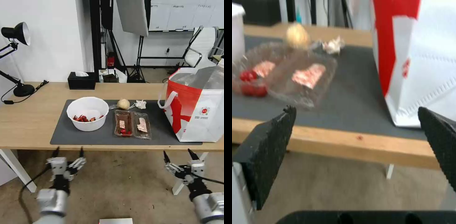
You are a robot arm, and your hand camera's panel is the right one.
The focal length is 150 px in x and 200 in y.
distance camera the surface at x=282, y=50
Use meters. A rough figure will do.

0.46 m.

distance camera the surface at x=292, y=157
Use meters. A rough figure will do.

1.22 m.

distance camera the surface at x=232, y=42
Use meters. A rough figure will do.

0.39 m.

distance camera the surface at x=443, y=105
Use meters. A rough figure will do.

0.25 m.

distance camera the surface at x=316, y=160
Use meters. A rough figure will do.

1.20 m.

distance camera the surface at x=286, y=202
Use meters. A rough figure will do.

1.00 m.

